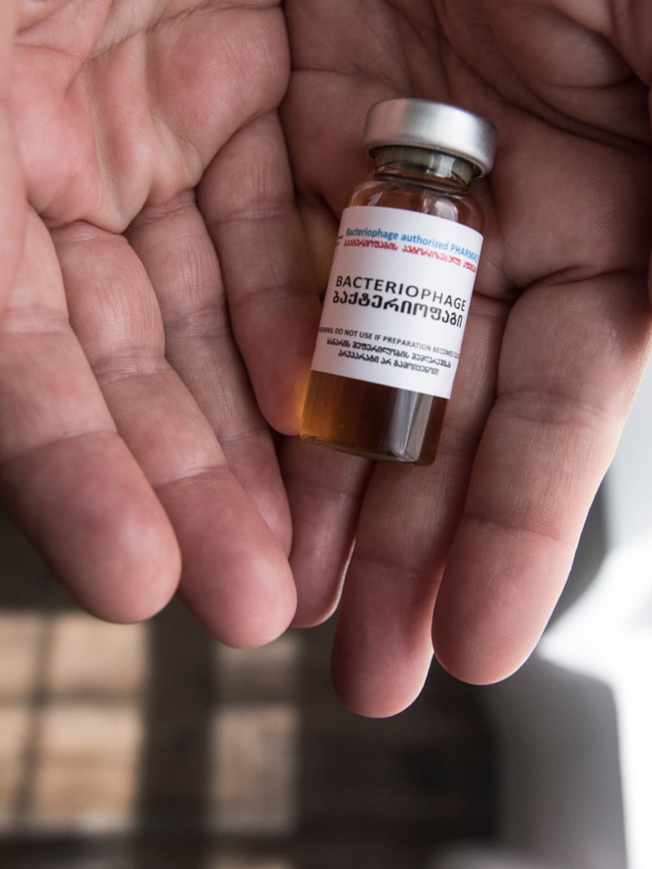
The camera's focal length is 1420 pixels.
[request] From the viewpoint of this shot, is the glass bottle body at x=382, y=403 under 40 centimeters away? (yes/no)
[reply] Yes
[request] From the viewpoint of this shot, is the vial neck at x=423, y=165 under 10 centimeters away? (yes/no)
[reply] No
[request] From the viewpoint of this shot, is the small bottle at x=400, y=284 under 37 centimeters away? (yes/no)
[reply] Yes
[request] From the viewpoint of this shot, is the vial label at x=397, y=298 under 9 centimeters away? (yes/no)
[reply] No
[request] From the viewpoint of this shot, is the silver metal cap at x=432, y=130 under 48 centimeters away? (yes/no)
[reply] Yes
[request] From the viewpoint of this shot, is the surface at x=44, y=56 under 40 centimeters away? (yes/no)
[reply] Yes
